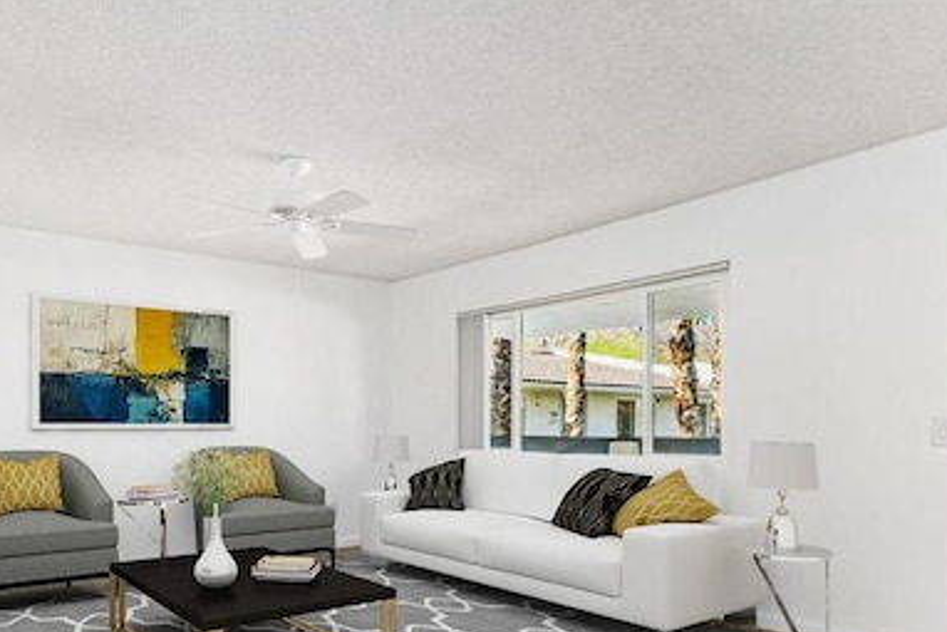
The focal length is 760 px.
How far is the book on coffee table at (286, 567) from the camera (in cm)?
353.7
